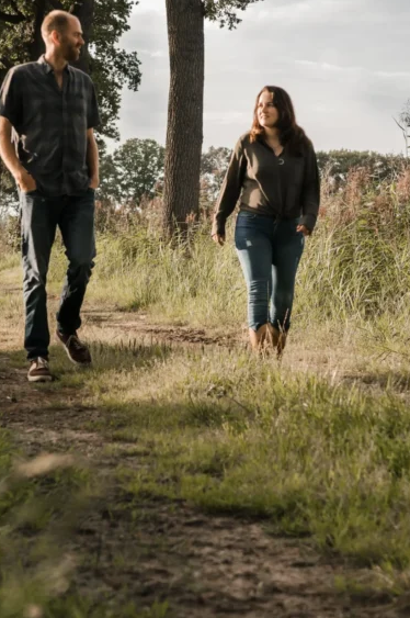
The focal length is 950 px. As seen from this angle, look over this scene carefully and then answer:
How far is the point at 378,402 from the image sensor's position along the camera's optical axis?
5.39 metres

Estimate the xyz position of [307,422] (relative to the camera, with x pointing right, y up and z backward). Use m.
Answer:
(0.55, -0.60, -5.14)

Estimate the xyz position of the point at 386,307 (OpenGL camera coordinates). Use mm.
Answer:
(1705, 16, -8994)

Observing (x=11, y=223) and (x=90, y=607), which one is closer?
(x=90, y=607)

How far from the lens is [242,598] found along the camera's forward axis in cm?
324

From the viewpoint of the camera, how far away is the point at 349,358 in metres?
7.41

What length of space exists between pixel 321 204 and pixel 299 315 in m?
2.11

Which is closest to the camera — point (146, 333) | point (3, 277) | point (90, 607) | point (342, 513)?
point (90, 607)

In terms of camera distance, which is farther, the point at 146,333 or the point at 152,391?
the point at 146,333

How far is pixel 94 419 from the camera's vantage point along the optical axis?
5.76 meters

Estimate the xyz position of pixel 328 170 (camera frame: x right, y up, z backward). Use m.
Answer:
(1.50, 1.68, -11.47)

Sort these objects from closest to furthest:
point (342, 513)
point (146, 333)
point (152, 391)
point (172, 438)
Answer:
point (342, 513) < point (172, 438) < point (152, 391) < point (146, 333)

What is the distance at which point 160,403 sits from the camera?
590 cm

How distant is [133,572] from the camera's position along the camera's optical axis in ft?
11.0

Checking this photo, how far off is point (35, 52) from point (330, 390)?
1904cm

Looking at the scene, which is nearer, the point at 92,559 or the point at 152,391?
the point at 92,559

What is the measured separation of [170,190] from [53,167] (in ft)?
26.8

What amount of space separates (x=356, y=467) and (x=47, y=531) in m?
1.48

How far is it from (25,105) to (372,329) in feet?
11.7

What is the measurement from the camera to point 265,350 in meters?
7.00

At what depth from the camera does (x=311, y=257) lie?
10.0 meters

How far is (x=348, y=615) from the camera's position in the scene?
317cm

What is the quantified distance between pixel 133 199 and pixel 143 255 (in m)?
3.66
